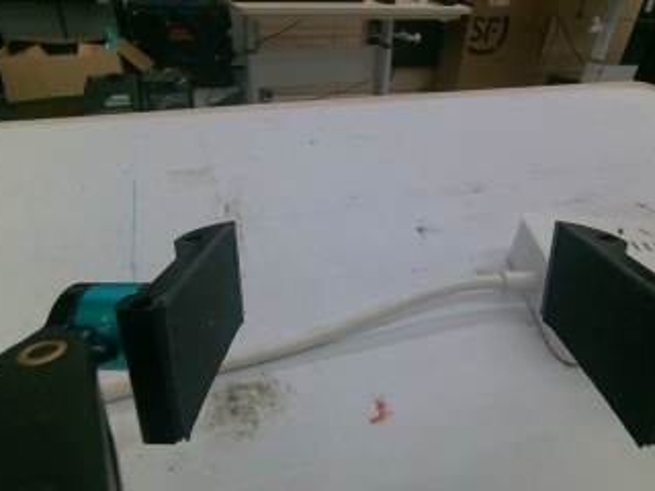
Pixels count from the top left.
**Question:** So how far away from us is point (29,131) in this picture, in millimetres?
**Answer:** 399

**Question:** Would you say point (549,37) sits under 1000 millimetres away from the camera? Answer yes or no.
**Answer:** no

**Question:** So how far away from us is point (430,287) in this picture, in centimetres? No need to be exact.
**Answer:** 22

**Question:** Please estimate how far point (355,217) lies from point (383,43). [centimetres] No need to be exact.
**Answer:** 179

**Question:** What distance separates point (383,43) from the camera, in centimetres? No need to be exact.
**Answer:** 186

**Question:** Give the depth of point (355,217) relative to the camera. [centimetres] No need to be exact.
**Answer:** 29

